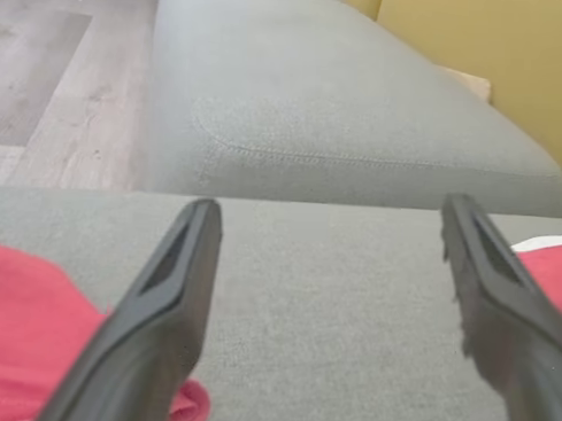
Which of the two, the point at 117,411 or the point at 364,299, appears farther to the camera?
the point at 364,299

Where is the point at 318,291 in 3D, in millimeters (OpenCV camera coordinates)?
(24, 50, 349)

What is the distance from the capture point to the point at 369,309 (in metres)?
0.341

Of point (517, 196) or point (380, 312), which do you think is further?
point (517, 196)

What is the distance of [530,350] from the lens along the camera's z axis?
7.2 centimetres

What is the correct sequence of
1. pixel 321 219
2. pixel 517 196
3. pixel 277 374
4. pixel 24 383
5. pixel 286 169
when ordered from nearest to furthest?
pixel 24 383, pixel 277 374, pixel 321 219, pixel 286 169, pixel 517 196

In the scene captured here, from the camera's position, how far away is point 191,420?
24.7 centimetres

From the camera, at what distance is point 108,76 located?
168.4 cm

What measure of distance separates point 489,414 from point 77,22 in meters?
2.194

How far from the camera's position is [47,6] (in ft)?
7.363

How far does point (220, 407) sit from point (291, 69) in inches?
25.09

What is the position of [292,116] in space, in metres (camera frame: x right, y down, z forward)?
(0.015, -0.117, 0.692)

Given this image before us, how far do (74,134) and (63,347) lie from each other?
45.23 inches

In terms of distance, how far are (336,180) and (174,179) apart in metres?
0.193

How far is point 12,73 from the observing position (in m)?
1.558

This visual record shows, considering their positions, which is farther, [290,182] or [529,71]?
[529,71]

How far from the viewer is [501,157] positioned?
74.3cm

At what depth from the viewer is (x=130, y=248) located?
0.366 m

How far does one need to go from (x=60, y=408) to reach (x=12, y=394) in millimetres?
183

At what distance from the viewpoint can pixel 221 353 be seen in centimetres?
29.2

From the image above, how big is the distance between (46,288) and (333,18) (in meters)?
1.089

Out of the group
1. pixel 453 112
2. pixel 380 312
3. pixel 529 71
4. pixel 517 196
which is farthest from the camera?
pixel 529 71

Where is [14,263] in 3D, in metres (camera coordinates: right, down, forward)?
(-0.124, 0.024, 0.276)
